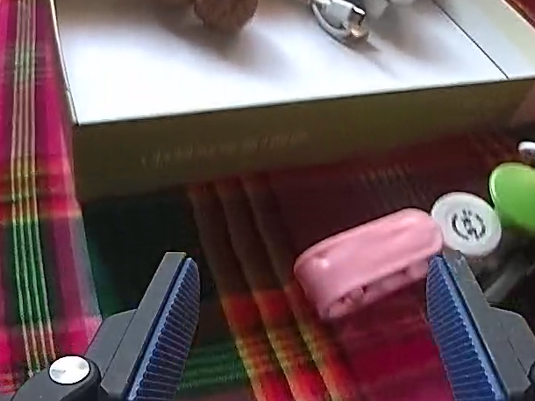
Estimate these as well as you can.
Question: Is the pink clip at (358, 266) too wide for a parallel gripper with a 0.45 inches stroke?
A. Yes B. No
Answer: A

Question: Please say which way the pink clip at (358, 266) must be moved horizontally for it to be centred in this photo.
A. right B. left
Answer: B

